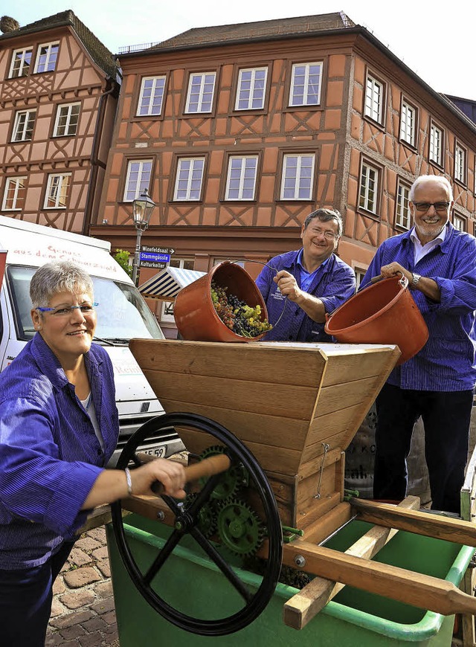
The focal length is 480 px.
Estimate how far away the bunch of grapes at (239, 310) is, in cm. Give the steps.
Edge pixels: (211, 298), (270, 328)
Actual size ≈ 25.0 cm
Size in the image = √((270 - 211)² + (328 - 298)²) = 66 px
Depth = focal length · actual size / size in the image = 480 · 25.0 / 66 = 181.8 cm
